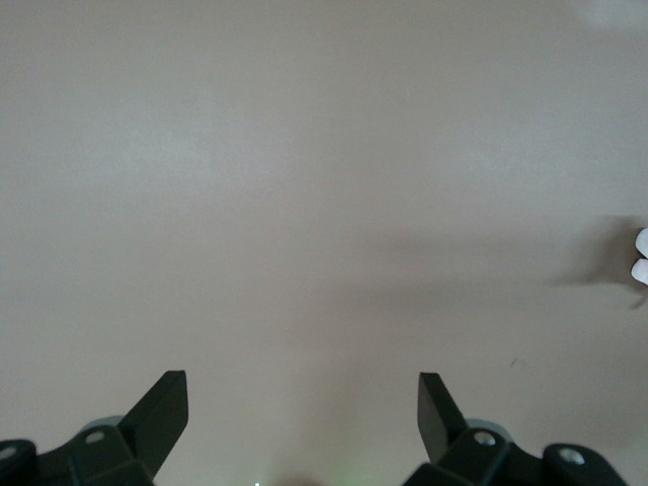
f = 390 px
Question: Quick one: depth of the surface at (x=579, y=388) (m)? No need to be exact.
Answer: 0.72 metres

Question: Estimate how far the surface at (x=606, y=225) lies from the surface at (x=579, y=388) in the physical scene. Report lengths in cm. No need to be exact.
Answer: 30 centimetres

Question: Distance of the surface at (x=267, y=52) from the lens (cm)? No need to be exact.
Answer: 61 centimetres

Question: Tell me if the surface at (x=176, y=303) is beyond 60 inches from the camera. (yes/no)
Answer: No

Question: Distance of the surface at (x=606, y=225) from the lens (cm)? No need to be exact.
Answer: 68 centimetres

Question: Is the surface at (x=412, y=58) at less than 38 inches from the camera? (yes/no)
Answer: Yes

